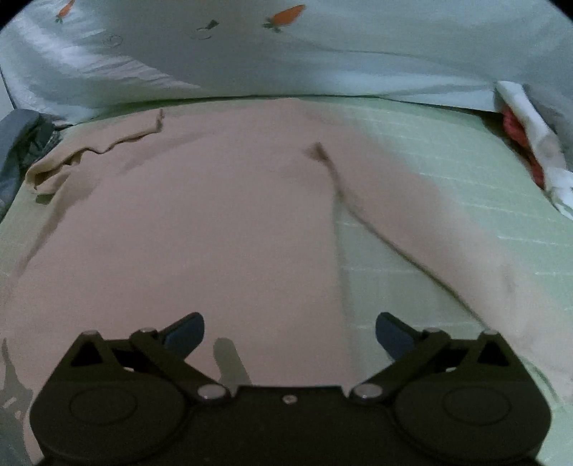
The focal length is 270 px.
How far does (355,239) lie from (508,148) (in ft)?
1.499

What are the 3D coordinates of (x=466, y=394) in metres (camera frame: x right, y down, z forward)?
(0.041, 0.035, 0.046)

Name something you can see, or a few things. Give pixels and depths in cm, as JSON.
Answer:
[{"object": "green checked sheet", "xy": [447, 172], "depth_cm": 29.3}]

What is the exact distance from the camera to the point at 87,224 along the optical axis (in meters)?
0.226

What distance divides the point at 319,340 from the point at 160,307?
0.115 metres

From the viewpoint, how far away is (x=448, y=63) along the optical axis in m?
0.346

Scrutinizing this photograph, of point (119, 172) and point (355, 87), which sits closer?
point (119, 172)

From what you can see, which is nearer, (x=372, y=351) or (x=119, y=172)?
(x=372, y=351)

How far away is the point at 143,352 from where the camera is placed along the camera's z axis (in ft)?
0.224

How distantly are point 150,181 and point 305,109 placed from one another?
253mm

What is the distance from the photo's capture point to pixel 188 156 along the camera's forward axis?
0.937 feet

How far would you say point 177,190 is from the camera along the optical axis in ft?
0.815

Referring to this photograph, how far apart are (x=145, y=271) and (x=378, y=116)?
1.286 feet

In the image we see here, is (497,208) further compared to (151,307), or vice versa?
(497,208)

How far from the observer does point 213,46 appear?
332 millimetres

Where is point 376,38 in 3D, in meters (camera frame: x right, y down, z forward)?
(0.137, -0.338, 0.318)

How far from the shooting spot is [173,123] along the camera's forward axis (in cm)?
35.9

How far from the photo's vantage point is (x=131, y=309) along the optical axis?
0.170m
